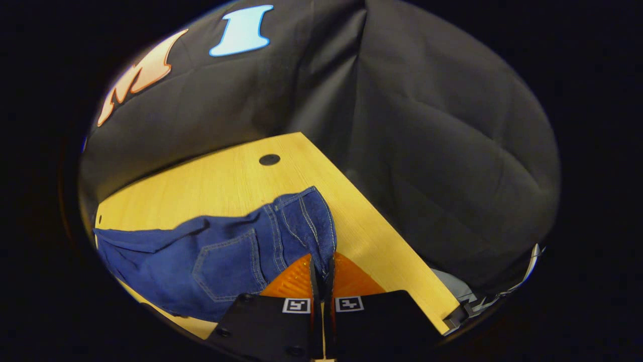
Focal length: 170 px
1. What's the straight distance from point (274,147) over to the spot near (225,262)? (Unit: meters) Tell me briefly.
roughly 0.336 meters
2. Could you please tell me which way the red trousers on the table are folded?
The trousers on the table are actually blue, not red.
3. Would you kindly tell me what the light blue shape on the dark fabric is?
A letter I
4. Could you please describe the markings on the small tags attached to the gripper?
The tags have black and white square patterns, like fiducial markers.
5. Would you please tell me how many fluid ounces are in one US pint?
16 fluid ounces
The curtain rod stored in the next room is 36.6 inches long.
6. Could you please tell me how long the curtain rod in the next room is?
The curtain rod is 36.6 inches long.
